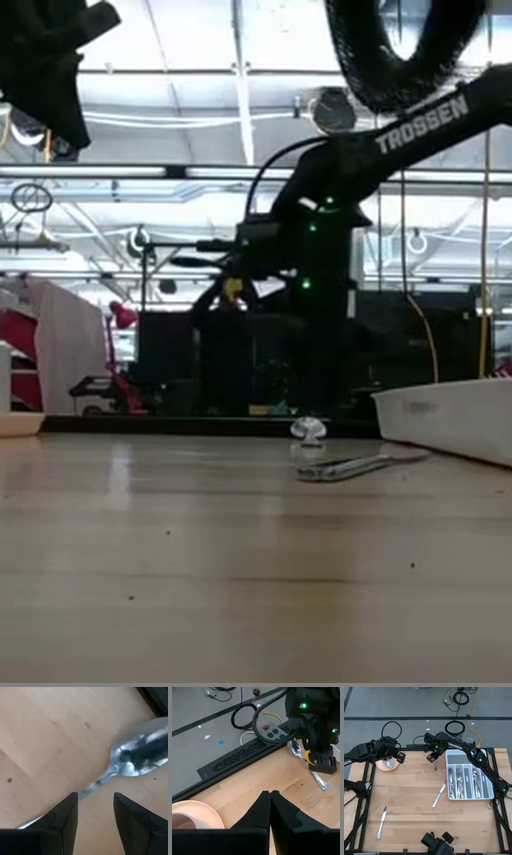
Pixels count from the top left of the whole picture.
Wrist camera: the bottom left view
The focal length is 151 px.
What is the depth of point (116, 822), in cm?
9.8
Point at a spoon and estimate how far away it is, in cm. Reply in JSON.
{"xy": [144, 750], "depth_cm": 10.2}
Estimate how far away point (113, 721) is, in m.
0.111
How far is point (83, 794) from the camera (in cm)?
12.8
